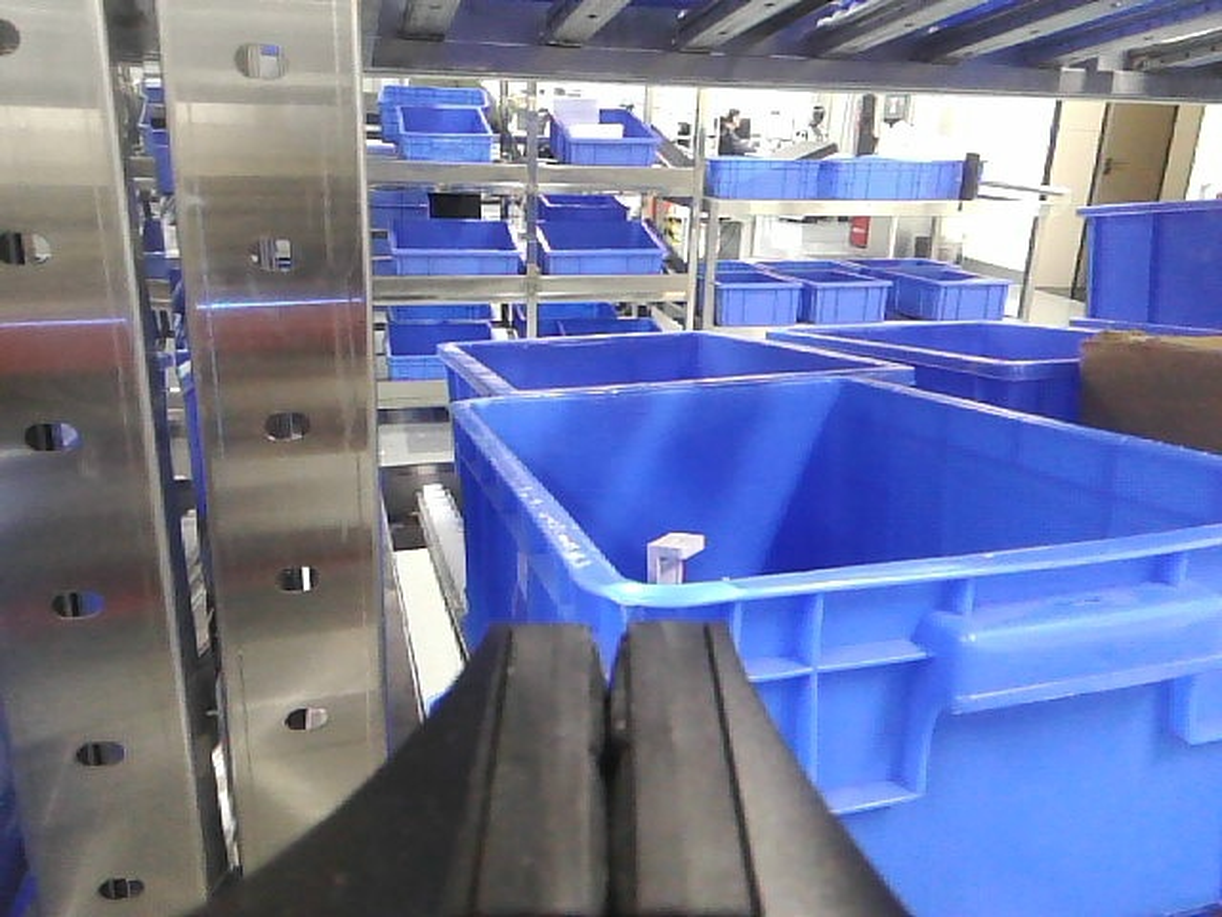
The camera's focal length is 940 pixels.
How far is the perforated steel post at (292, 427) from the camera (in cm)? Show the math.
True size ≈ 4.6 cm
Edges: (203, 436), (374, 420)
Apparent size = √((374 − 203)² + (436 − 420)²) = 172 px
Depth = focal length × true size ÷ apparent size = 940 × 4.6 ÷ 172 = 25.1 cm
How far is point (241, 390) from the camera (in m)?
0.262
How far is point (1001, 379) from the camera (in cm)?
82.3
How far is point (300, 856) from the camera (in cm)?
7.3
